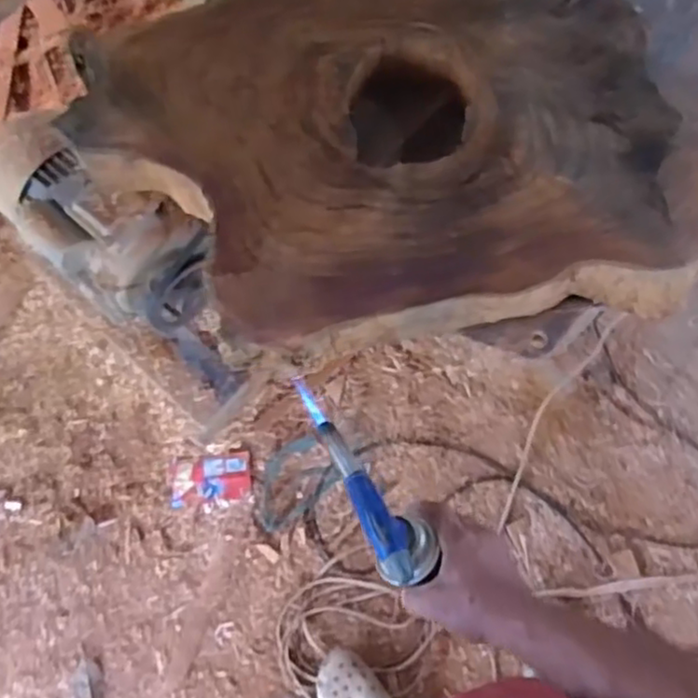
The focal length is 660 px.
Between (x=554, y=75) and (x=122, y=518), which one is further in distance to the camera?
(x=122, y=518)

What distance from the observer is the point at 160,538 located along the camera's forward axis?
4.678ft

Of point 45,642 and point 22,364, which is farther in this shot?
point 22,364

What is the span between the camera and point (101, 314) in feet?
4.734

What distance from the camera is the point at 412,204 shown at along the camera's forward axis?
2.351ft

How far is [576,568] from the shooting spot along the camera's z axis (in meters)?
1.390

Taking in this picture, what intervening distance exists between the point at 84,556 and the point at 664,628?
120.9 centimetres

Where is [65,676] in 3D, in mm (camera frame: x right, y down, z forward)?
(-548, 634, 1336)

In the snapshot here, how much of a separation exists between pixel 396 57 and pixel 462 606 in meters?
0.634

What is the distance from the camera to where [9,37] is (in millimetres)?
1788

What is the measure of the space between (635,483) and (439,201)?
3.331ft

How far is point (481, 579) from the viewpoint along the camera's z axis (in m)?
0.554

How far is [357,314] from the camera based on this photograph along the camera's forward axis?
2.239 ft

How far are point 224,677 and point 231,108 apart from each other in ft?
3.576

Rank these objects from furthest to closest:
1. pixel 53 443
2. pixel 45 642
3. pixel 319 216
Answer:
pixel 53 443, pixel 45 642, pixel 319 216

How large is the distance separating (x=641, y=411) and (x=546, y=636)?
44.22 inches

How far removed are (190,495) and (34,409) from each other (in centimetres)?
41.8

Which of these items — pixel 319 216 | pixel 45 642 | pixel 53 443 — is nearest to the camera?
pixel 319 216

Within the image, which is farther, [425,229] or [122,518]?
[122,518]

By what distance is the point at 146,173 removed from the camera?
776mm

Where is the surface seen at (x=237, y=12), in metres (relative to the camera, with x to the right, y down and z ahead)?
(-0.133, -0.404, 0.794)

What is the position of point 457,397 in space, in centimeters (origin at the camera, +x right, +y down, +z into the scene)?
(24.8, 11.1, 150.1)

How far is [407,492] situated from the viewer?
4.738 ft
